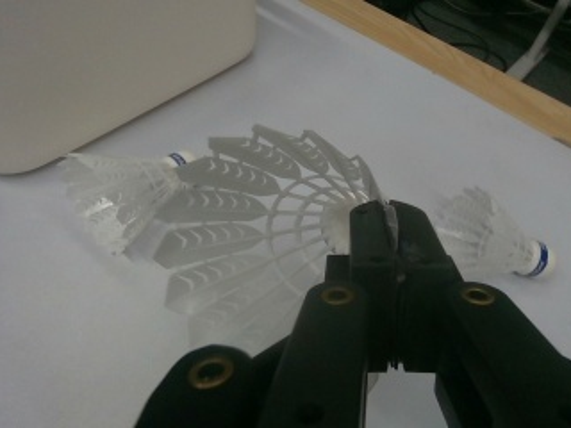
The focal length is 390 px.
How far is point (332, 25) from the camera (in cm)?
42.3
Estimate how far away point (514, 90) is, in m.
0.442
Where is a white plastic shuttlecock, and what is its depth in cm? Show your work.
Location: (122, 188)
Endpoints: (126, 160), (128, 246)
Size in pixels = √((128 - 126)² + (246 - 160)²) = 86 px
True size ≈ 5.6 cm
Distance from the camera = focal length × true size / size in pixels = 390 × 5.6 / 86 = 25.4 cm
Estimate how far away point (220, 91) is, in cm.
33.9
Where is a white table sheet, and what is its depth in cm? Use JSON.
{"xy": [77, 337], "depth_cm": 21.5}
